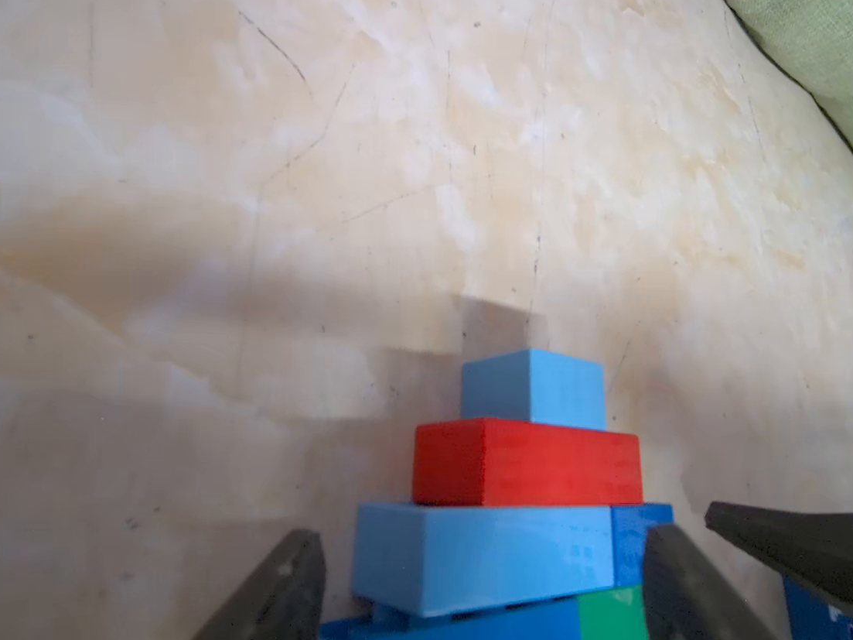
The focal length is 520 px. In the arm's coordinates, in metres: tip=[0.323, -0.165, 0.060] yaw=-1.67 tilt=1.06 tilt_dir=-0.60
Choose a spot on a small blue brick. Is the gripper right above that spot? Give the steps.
Small blue brick: at (543, 388)
Where the gripper would land: (411, 546)
Error right in the picture ≈ 0.040 m
Error up in the picture ≈ 0.035 m
Picture right, in the arm's axes = (cos(yaw), sin(yaw)) = (cos(-1.67), sin(-1.67)) = (-0.099, -0.995)
Picture up, in the arm's axes = (-sin(yaw), cos(yaw)) = (0.995, -0.099)
Move = error right × picture right + error up × picture up = 0.040 × (-0.099, -0.995) + 0.035 × (0.995, -0.099) = (0.031, -0.043) m
New position = tip + move = (0.323, -0.165) + (0.031, -0.043) = (0.354, -0.208) m
Length of the move = √(0.031² + (-0.043)²) = 0.053 m
Lined up (within 0.02 m)? 0.053 ≥ 0.02, so no
